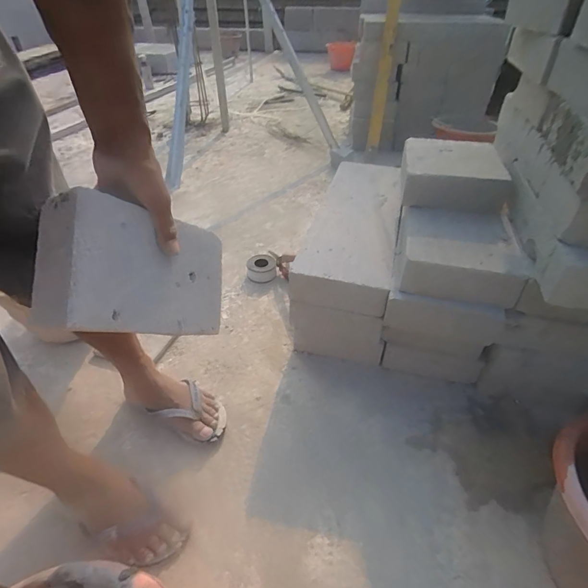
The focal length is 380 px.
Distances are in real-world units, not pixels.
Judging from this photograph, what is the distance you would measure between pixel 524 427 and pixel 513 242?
347 mm

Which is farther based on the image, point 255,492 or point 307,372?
point 307,372

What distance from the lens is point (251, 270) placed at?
108.7cm

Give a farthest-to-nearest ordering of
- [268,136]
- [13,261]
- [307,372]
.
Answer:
[268,136] → [307,372] → [13,261]

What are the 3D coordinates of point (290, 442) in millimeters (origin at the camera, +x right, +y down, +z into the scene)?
(-6, 280, 714)

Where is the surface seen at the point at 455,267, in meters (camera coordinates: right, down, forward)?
(0.270, -0.044, 0.630)

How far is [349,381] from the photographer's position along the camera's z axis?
0.82 metres

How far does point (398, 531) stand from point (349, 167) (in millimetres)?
938

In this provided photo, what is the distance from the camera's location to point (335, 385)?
2.641 feet

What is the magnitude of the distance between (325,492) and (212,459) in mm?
213

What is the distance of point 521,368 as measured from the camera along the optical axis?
70.3 centimetres

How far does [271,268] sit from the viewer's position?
109.0cm

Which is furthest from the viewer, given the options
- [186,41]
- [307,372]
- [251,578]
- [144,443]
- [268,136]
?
[268,136]

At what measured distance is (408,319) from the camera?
72.5cm

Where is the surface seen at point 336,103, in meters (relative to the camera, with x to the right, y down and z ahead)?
(0.294, -1.322, 2.611)

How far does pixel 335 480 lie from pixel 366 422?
13.4 cm

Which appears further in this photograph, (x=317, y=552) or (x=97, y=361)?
(x=97, y=361)

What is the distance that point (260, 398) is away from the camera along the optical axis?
2.588 feet

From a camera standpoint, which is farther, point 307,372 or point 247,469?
point 307,372

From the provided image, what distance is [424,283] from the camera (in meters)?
0.68

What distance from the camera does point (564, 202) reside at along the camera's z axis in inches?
21.67

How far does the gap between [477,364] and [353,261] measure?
0.32 m

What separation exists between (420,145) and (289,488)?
758 mm
